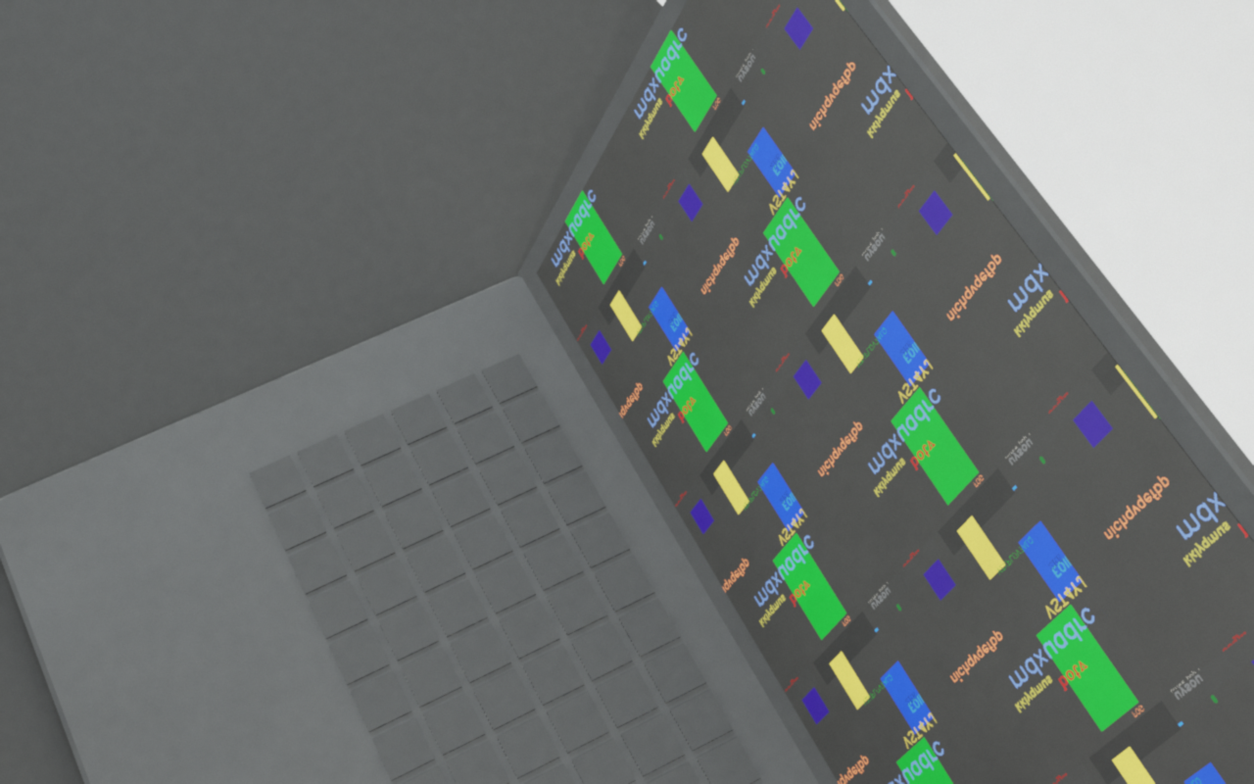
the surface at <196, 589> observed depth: 599 mm.
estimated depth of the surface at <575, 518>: 612 mm.
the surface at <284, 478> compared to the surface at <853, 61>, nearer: The surface at <853, 61>.
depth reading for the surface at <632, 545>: 609 mm.
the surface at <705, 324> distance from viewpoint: 578 mm.
